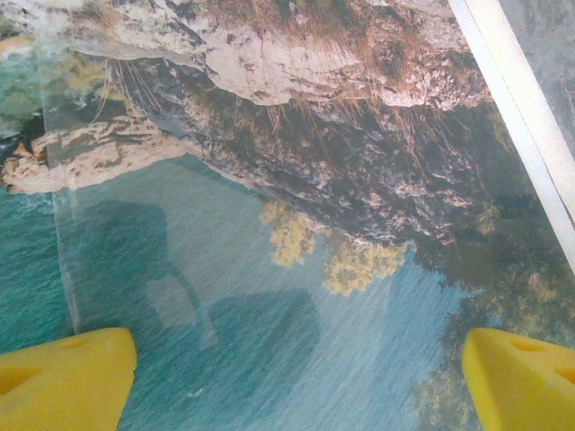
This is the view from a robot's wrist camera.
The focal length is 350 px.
[request] What's the vertical misalignment between the gripper heading and the pane @ (286, 190), seen in the wrist cam?
[reply] Up by 2.7 cm.
[request] Is the pane @ (286, 190) beyond where the jaws end up after a 10 cm advance along their pointing direction? (Y/N)
[reply] N.
[request] distance left right from fingers to the pane @ (286, 190)?
[reply] Left by 0.4 cm.
